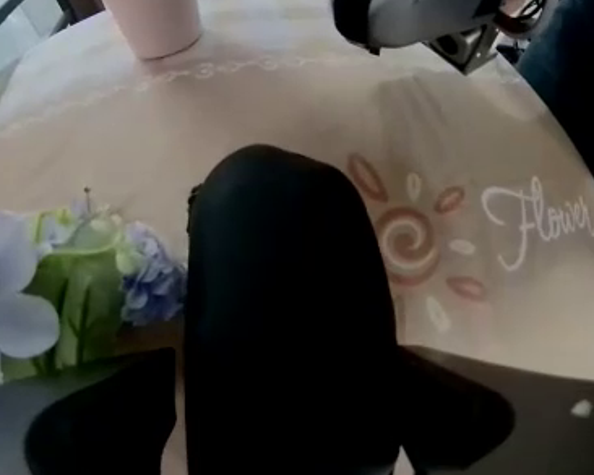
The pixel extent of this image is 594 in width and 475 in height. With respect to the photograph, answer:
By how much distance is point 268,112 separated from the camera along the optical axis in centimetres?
16.1

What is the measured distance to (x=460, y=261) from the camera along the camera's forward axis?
13.8 centimetres

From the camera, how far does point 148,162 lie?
0.14 m

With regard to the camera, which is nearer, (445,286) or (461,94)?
(445,286)

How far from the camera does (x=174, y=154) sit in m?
0.14

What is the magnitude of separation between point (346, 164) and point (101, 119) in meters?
0.19

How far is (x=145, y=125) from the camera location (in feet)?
0.49

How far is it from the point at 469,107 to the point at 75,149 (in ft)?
1.09

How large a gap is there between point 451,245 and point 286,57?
19.9cm

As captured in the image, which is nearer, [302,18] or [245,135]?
[245,135]

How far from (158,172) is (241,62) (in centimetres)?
12.3

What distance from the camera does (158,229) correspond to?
0.414 ft

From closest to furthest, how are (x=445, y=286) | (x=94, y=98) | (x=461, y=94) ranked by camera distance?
(x=445, y=286) → (x=94, y=98) → (x=461, y=94)

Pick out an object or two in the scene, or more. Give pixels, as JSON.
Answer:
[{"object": "black oval glasses case", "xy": [279, 282]}]

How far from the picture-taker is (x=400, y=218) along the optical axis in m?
0.14

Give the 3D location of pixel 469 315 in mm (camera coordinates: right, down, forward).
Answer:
(104, 47, 128)

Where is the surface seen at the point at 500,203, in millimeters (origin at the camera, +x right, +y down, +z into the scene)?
(153, -25, 154)

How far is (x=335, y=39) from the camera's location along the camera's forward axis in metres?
0.20
